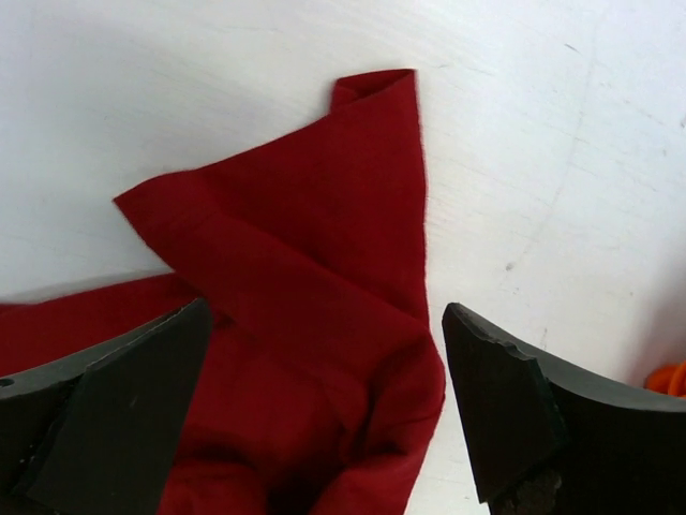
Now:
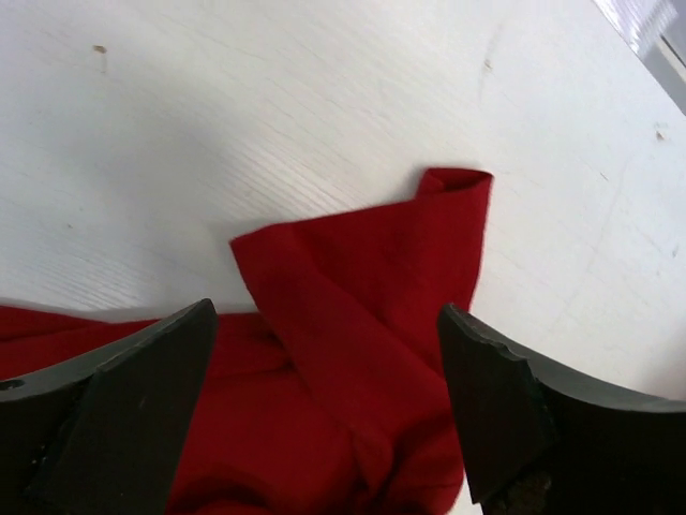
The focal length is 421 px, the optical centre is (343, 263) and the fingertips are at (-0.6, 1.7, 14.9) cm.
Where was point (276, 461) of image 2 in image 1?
[243, 416]
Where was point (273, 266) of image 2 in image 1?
[175, 218]
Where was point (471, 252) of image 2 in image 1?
[410, 165]
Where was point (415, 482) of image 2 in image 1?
[388, 420]
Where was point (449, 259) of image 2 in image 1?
[384, 176]
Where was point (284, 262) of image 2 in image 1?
[187, 212]
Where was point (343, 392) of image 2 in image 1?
[293, 338]
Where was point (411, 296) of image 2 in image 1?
[349, 226]
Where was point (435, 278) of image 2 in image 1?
[373, 201]
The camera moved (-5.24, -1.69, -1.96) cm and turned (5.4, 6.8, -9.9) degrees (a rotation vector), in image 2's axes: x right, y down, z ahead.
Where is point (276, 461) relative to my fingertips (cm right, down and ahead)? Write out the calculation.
Match in image 1: (243, 416)
Lens distortion: small
Without the rotation = (243, 416) rotated by (-5.4, -6.8, 9.9) degrees = (153, 444)
Shift in x = 153 - 276 = -123 px
Pixels from centre = 153 - 343 = -190 px
Depth = (focal length · move right - pixels from centre · move ahead) / shift = (421 · (-5.24) - (-190) · (-1.96)) / (-123) = (-2206.04 - 372.4) / (-123) = -2578.44 / (-123) = 21.0 cm
Right of the camera = (x - centre x) · depth / focal length = (276 - 343) · 21.0 / 421 = -3.3 cm
Down from the camera = (y - centre y) · depth / focal length = (461 - 263) · 21.0 / 421 = 9.9 cm
From the fingertips = (right, down, depth) - fingertips = (-3.3, 9.9, 21.0) - (-0.6, 1.7, 14.9) = (-2.7, 8.2, 6.1) cm
Between the fingers? no
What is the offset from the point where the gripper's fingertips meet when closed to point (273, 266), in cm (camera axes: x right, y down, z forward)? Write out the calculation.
Match in image 1: (175, 218)
Lens distortion: small
Without the rotation = (175, 218) rotated by (-5.4, -6.8, 9.9) degrees = (124, 222)
Shift in x = 124 - 273 = -149 px
Pixels from centre = 124 - 343 = -219 px
Depth = (focal length · move right - pixels from centre · move ahead) / shift = (421 · (-5.24) - (-219) · (-1.96)) / (-149) = (-2206.04 - 429.24) / (-149) = -2635.28 / (-149) = 17.7 cm
Right of the camera = (x - centre x) · depth / focal length = (273 - 343) · 17.7 / 421 = -2.9 cm
Down from the camera = (y - centre y) · depth / focal length = (266 - 263) · 17.7 / 421 = 0.1 cm
From the fingertips = (right, down, depth) - fingertips = (-2.9, 0.1, 17.7) - (-0.6, 1.7, 14.9) = (-2.3, -1.6, 2.8) cm
Between the fingers? no
